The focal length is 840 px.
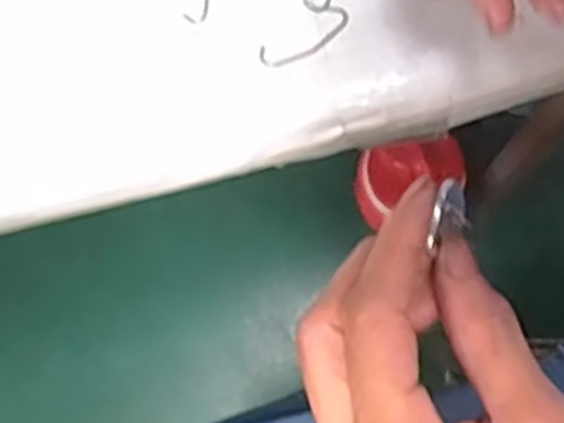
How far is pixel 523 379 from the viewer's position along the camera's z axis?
217mm

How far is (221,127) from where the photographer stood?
0.351 meters

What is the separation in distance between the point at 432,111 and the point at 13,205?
0.580ft

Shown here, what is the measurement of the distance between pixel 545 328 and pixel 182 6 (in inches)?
34.19

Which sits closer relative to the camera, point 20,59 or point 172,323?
point 20,59

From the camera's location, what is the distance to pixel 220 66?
0.348 m

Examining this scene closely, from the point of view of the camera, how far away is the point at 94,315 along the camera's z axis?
1128mm

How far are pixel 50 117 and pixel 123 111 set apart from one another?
32 millimetres

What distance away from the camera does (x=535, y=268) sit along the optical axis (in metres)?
1.108

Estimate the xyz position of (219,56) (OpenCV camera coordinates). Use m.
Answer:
(-0.026, -0.064, 0.348)

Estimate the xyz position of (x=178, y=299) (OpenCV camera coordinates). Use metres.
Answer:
(-0.134, 0.114, 1.126)

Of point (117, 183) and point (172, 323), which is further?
point (172, 323)

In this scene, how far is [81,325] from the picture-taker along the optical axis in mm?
1127

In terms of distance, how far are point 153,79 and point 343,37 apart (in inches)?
3.22

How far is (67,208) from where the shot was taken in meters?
0.357

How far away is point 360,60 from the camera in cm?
34.2

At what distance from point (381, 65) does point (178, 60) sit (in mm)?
85

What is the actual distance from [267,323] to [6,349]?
0.334 meters

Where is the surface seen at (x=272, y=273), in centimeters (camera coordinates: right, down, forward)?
(-1.2, 8.2, 112.6)

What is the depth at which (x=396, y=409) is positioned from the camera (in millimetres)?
208
